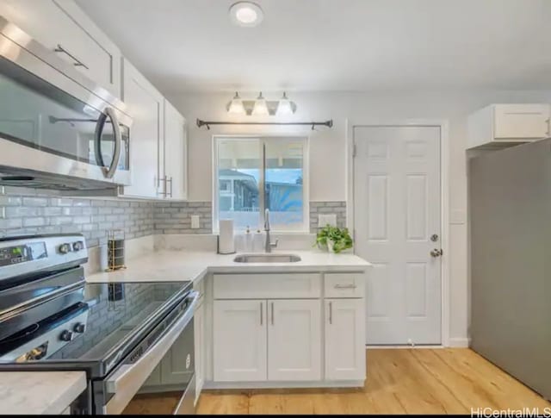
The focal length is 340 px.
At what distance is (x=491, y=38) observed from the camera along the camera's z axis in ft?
6.66

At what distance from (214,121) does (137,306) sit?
197cm

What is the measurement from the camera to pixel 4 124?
0.82m

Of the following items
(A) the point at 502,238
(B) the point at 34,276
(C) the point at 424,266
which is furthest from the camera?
(C) the point at 424,266

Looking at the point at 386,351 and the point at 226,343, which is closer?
the point at 226,343

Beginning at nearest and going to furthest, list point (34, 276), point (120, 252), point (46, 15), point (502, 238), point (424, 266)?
point (46, 15)
point (34, 276)
point (120, 252)
point (502, 238)
point (424, 266)

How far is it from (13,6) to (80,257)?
3.52 ft

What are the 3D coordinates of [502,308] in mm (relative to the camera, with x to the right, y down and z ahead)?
(1689, 743, 2533)

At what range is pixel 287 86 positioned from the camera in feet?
9.21

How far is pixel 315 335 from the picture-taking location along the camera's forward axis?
2201mm

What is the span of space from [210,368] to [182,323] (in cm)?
94

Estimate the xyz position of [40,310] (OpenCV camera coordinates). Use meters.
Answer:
(-0.88, 0.38, 1.27)

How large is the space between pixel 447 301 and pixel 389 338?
0.60 m

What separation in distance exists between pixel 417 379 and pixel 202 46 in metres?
2.67

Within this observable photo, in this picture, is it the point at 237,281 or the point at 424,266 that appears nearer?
the point at 237,281

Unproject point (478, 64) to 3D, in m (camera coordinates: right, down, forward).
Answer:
(1.43, -1.02, 2.41)

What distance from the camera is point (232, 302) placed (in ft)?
7.21

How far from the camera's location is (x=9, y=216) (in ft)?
4.53

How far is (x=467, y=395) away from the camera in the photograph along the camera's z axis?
2.21 metres

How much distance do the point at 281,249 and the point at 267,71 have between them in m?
1.43

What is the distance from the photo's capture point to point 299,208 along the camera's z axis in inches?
120

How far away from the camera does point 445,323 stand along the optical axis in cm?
296

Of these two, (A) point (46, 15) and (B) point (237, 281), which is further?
(B) point (237, 281)
